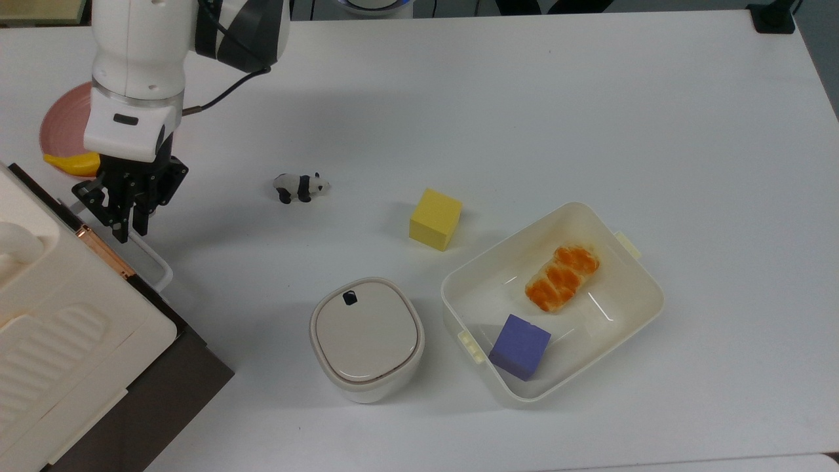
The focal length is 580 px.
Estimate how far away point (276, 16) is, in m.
0.62
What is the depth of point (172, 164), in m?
0.71
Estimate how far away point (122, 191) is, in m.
0.67
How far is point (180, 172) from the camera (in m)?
0.72
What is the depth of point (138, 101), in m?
0.57
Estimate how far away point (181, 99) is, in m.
0.61
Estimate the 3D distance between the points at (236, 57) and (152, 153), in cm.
14.4
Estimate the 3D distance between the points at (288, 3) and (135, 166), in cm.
24.3
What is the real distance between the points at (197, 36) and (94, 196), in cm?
21.2
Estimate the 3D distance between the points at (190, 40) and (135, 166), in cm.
15.4
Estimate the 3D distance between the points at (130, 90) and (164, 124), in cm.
4.4
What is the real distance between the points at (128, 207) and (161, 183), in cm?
6.5
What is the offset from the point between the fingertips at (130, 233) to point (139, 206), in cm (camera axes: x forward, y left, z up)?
-1.7, -2.1, 3.3
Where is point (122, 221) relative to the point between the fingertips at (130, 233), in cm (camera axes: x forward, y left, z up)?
-4.3, -1.3, 1.4
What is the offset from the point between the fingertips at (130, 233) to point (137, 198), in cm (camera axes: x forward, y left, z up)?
-1.9, -1.8, 4.3
